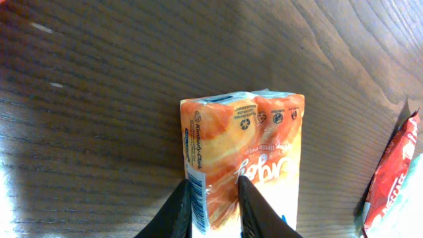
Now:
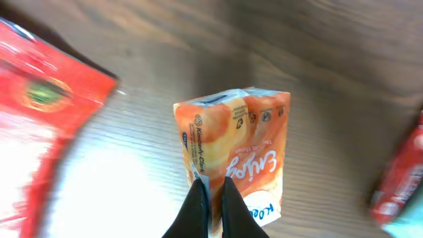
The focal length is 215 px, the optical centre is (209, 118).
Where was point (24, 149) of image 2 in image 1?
out of view
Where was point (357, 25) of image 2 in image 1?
[386, 13]
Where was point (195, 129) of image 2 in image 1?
moved
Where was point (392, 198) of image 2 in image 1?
[379, 210]
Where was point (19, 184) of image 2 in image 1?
out of view
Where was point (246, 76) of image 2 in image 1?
[283, 48]
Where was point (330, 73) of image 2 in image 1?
[357, 66]
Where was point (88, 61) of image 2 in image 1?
out of view
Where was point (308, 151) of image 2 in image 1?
[323, 162]
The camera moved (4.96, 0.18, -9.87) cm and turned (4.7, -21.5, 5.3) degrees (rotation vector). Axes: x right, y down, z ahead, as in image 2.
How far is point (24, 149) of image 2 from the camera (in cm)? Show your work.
Match in image 1: out of view, so can't triangulate
Depth: about 14.4 cm
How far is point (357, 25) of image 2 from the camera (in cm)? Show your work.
Match in image 1: (386, 13)
Lens distortion: small
With the camera's turn undone = (386, 13) rotated by (-4.7, 21.5, -5.3) degrees = (557, -44)
Disparity in x = 557 - 357 = 200 px
Pixels from centre = 557 - 209 = 348 px
Depth = (focal length * move right - pixels from centre * move ahead) / disparity = (215 * 4.96 - 348 * (-9.87)) / 200 = (1066.4 - (-3434.76)) / 200 = 4501.16 / 200 = 22.5 cm
